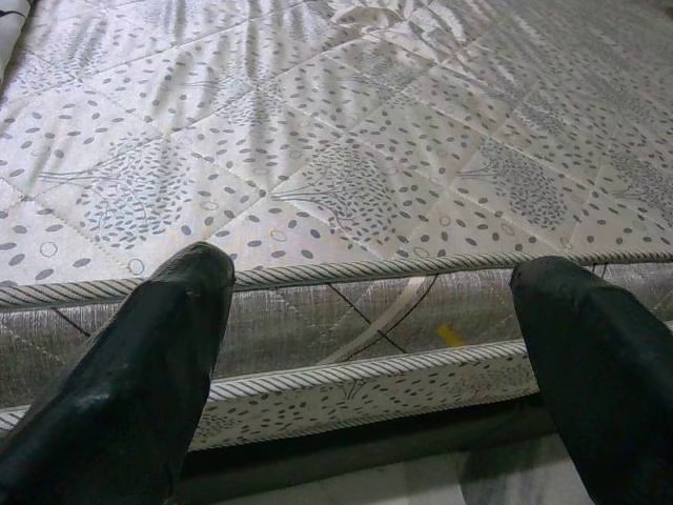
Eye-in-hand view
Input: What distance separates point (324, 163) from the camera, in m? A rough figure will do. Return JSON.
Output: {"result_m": 0.34}
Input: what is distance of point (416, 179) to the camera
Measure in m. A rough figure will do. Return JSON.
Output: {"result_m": 0.35}
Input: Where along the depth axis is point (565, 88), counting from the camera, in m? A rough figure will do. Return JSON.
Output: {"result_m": 0.51}
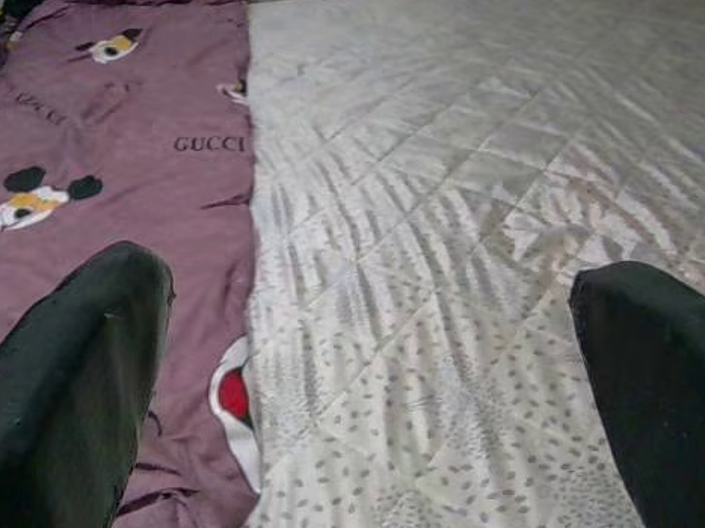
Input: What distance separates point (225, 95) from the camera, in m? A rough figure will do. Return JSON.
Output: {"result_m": 0.94}
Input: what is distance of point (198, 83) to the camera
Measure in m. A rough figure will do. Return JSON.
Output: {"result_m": 0.97}
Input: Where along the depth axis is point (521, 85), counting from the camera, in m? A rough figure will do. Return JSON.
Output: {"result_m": 1.01}
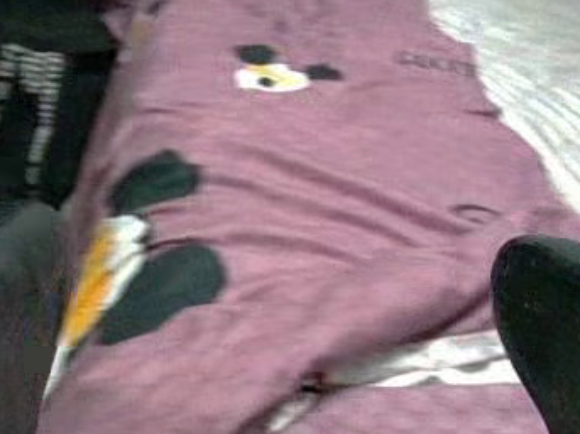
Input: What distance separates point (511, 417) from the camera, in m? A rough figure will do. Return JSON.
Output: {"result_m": 0.40}
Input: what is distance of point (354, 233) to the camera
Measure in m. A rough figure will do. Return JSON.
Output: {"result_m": 0.56}
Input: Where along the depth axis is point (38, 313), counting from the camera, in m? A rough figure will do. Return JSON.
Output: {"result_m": 0.08}
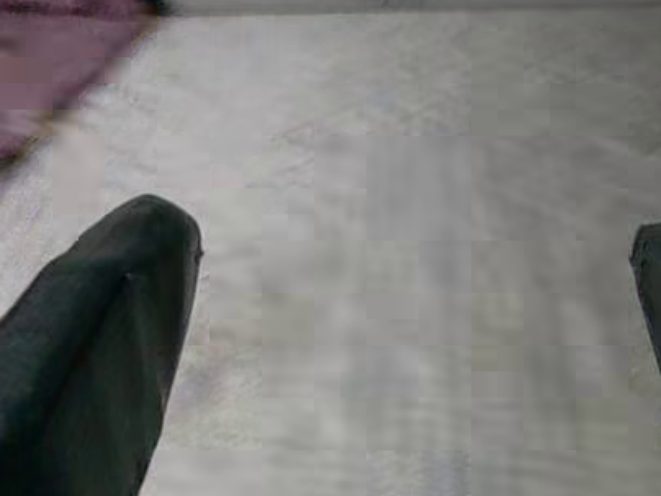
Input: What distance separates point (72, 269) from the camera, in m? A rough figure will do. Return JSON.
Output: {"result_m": 0.08}
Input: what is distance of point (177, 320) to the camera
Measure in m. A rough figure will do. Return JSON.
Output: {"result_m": 0.10}
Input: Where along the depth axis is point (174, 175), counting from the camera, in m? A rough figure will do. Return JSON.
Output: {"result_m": 0.88}
